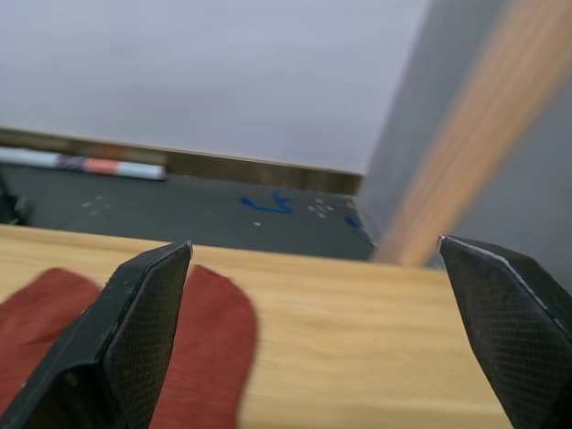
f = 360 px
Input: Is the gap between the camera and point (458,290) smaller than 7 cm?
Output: nope
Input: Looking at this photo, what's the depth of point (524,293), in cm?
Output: approximately 6.9 cm
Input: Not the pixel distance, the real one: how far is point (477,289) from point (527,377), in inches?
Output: approximately 0.9 in
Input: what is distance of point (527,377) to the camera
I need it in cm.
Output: approximately 6.7 cm
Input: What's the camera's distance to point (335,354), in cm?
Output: approximately 23.3 cm
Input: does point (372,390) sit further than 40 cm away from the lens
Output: nope
